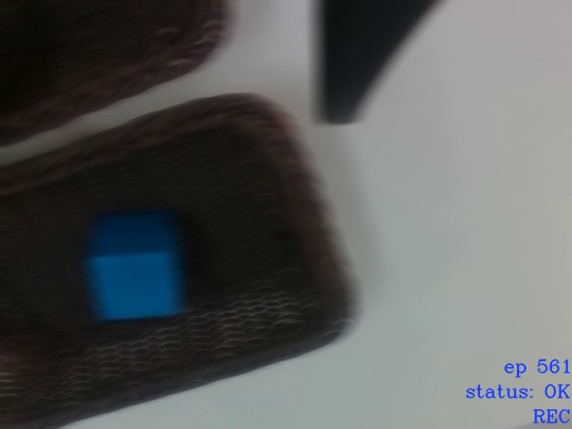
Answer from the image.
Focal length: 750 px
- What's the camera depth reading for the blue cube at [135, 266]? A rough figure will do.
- 463mm.
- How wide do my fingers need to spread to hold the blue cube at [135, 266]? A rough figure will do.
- 55mm.
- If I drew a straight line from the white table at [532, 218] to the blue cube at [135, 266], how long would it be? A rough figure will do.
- 285mm.
